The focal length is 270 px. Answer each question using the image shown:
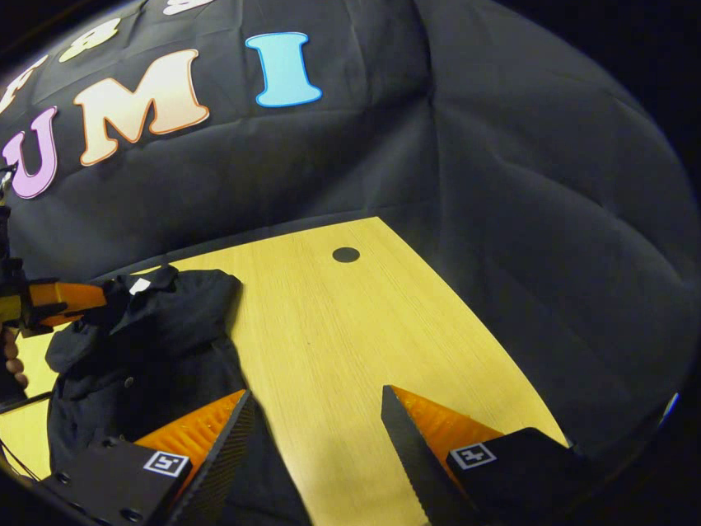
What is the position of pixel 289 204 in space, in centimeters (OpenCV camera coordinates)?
(-16.5, -19.3, 74.1)

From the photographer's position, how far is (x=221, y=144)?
0.57 metres

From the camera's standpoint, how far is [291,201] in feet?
2.43

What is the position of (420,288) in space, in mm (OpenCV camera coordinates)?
(115, 44, 432)

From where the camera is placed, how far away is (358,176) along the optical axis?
0.78 meters

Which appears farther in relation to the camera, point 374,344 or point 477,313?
point 477,313

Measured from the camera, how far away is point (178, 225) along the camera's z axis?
0.63 m

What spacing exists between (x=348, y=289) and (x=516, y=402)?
316mm

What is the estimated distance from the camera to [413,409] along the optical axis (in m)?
0.11

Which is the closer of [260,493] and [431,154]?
[260,493]

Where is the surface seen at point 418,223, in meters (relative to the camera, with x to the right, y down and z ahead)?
(0.244, -0.165, 0.939)

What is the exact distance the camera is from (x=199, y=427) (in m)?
0.08

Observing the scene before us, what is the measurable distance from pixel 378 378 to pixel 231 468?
0.24 m

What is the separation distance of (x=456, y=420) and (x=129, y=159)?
81.1cm

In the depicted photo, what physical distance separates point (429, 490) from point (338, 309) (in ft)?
1.12

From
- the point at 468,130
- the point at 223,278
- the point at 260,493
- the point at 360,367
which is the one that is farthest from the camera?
the point at 468,130

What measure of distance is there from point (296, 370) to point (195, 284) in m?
0.28

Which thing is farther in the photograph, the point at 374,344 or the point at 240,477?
the point at 374,344

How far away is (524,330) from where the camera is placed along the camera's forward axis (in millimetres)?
668

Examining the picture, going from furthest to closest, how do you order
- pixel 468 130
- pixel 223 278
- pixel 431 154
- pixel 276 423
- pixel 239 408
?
pixel 431 154 → pixel 468 130 → pixel 223 278 → pixel 276 423 → pixel 239 408

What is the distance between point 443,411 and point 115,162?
0.83 meters

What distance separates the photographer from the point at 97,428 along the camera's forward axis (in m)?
0.17

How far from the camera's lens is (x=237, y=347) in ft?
1.10
